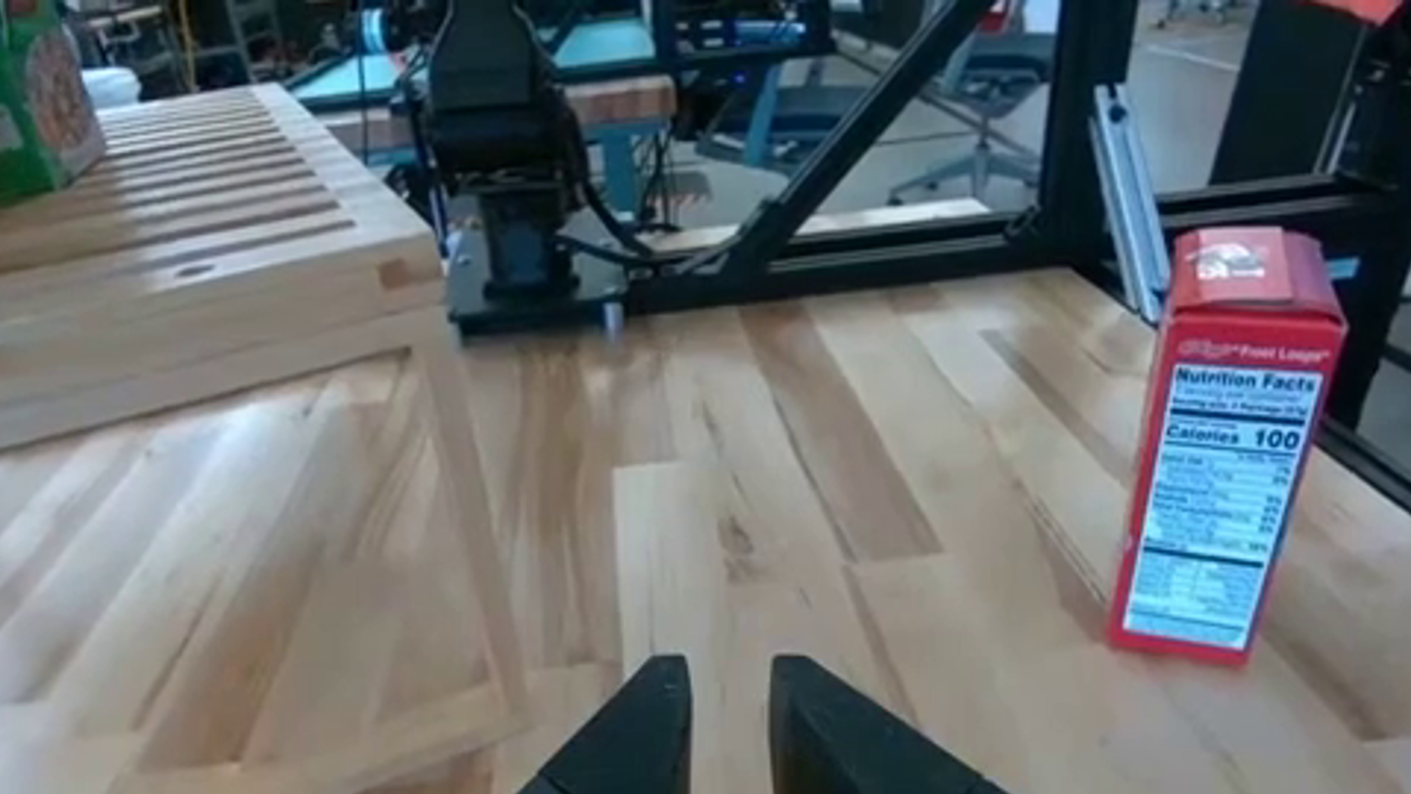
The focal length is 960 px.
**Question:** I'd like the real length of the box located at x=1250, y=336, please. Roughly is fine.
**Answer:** 13 cm

